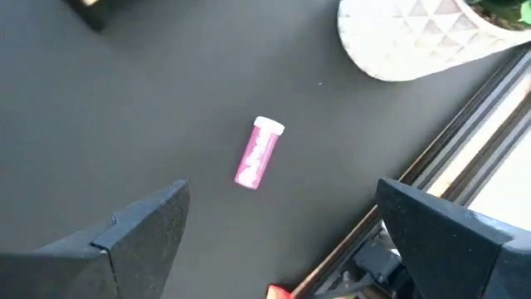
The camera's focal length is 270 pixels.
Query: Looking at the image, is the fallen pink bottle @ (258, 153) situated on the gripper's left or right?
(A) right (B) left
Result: (B) left
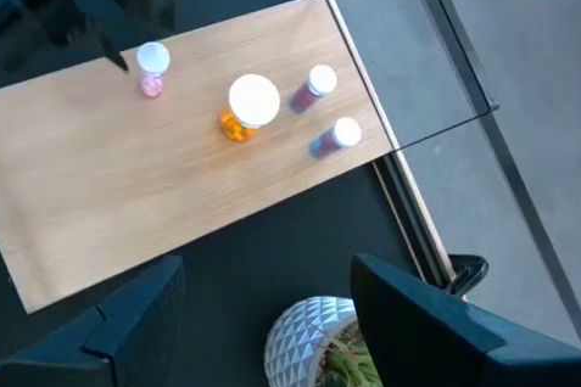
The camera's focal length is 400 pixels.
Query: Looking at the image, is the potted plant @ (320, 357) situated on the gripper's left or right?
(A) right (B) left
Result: (A) right
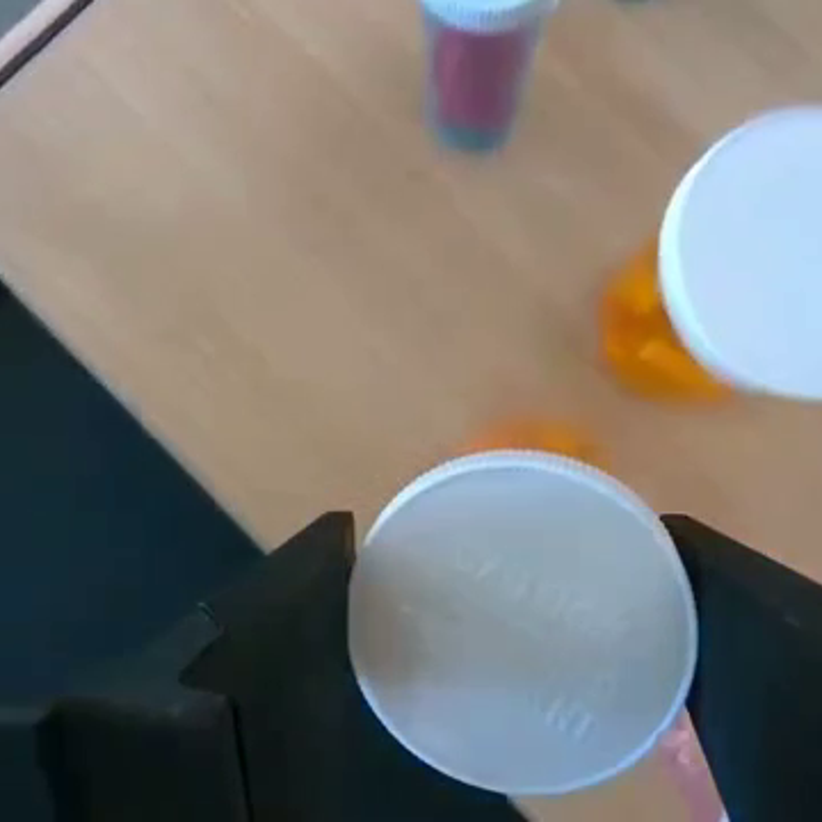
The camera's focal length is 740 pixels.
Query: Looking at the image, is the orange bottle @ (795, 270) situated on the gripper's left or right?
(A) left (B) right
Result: (B) right
